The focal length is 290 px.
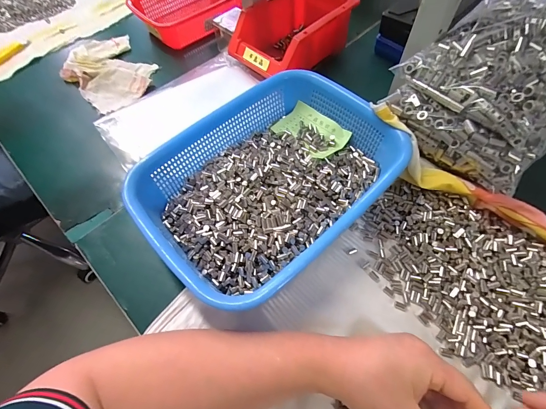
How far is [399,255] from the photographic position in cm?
33.0

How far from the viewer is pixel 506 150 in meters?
0.282

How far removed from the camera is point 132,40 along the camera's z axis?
1.858 ft

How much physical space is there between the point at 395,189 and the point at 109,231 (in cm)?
36.3

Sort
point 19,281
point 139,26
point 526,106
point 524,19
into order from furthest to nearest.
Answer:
point 19,281
point 139,26
point 524,19
point 526,106

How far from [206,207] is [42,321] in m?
1.254

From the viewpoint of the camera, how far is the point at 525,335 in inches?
10.78

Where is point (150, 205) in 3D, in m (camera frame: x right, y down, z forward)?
(-0.137, 0.001, 0.328)

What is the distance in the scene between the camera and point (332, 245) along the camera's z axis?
33.6 centimetres

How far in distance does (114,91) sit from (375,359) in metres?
0.532

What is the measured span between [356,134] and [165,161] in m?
0.241

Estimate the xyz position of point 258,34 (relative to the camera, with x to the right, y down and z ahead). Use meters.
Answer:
(-0.024, -0.285, 0.488)

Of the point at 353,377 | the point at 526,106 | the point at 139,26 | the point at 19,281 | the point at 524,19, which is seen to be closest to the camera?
the point at 353,377

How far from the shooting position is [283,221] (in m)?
0.312

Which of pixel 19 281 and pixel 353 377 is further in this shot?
pixel 19 281

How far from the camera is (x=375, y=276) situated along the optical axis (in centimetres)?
32.1

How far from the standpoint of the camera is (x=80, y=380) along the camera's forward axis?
0.217 m

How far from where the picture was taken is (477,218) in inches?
12.85

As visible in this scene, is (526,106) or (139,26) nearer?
(526,106)

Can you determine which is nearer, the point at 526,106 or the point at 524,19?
the point at 526,106

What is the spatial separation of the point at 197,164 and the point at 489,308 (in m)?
0.355

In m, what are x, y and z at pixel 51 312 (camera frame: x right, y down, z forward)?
(-0.887, 0.432, 1.165)

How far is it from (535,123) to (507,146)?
0.106 feet
